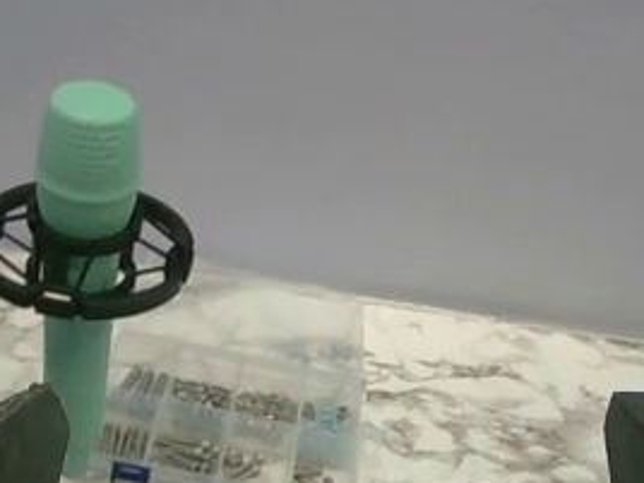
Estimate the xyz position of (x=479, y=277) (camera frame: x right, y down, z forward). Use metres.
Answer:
(0.155, 0.036, 0.916)

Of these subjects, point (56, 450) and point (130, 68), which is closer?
point (56, 450)

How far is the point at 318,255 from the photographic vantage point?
2.929 ft

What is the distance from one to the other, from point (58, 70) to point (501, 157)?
1.236ft

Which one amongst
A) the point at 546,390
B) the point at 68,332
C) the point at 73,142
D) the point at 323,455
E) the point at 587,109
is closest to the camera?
the point at 73,142

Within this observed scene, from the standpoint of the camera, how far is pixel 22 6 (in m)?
0.733

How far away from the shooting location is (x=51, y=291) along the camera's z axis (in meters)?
0.410

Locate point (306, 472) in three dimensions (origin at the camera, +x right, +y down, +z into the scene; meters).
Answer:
(-0.012, 0.178, 0.717)

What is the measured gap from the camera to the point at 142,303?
0.428 meters

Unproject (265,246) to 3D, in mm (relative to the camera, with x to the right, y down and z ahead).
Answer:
(-51, 5, 882)

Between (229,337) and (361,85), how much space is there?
0.244 meters

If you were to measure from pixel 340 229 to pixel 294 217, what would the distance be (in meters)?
0.044

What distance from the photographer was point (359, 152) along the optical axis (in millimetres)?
825

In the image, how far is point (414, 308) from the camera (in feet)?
3.013

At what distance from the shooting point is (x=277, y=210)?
2.813 feet

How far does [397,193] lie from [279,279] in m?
0.144

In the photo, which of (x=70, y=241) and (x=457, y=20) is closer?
(x=70, y=241)

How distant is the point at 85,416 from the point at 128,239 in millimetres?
118

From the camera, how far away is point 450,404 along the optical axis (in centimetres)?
82.0

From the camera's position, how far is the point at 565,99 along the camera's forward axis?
0.800 m

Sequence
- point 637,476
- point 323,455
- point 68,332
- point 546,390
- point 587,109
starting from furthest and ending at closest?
1. point 546,390
2. point 587,109
3. point 323,455
4. point 68,332
5. point 637,476

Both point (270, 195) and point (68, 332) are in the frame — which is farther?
point (270, 195)

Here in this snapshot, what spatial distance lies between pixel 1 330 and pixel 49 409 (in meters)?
0.666
